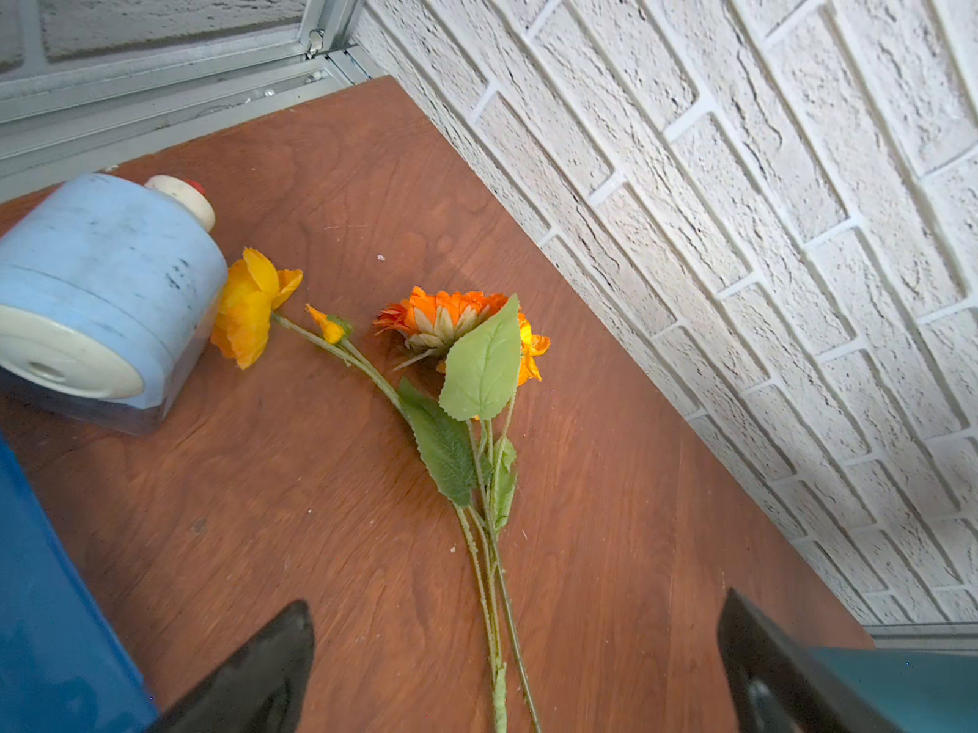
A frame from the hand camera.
- After rotating the frame by 180°, which direction from the orange-yellow fabric flower located at [257, 288], right or left, would you look to find the orange flower located at [433, 319]?
= left
- If a box is put right beside the orange-yellow fabric flower located at [257, 288] on its right-hand side in the picture, is it horizontally closer to the orange flower located at [433, 319] than the orange-yellow fabric flower located at [257, 288] is?
= yes
